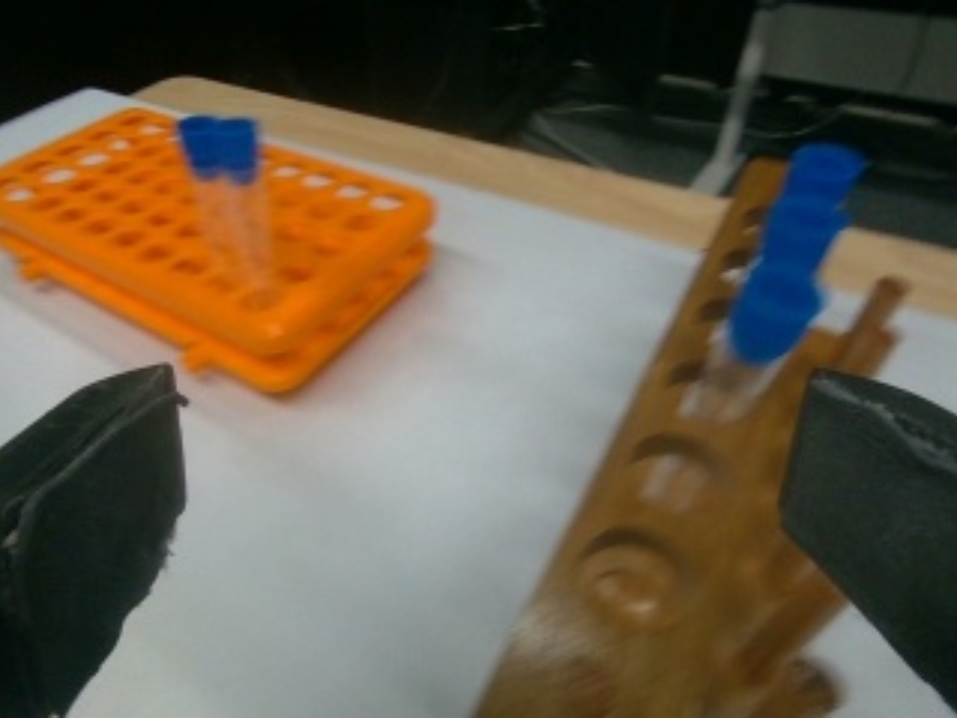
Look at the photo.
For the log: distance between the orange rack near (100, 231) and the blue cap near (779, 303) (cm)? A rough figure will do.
Estimated: 31 cm.
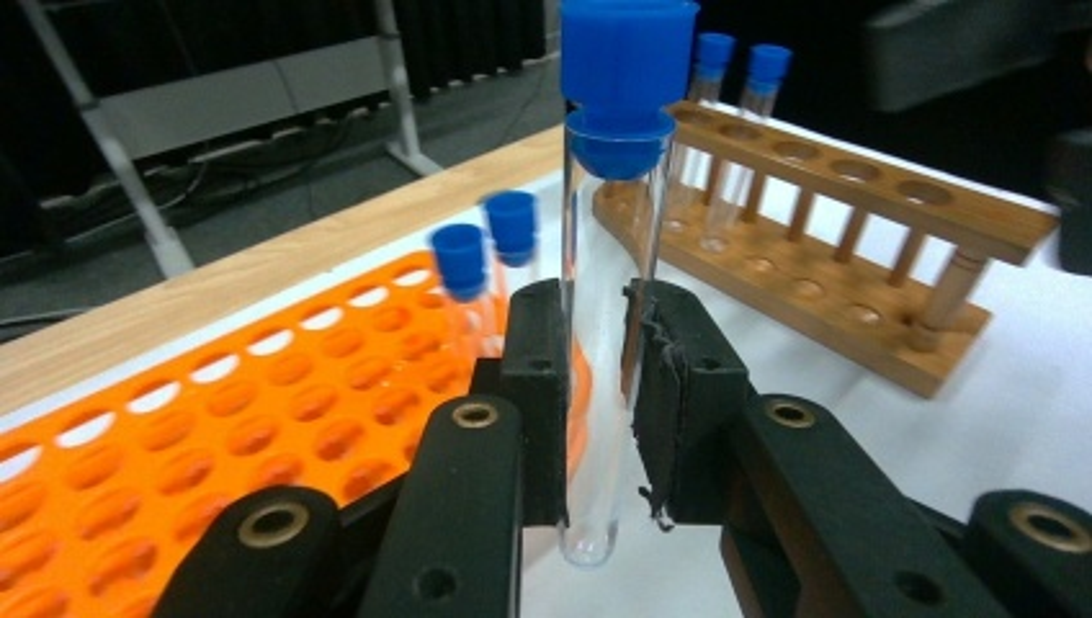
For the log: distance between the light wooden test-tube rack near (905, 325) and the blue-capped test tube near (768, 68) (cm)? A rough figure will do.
Estimated: 14 cm.
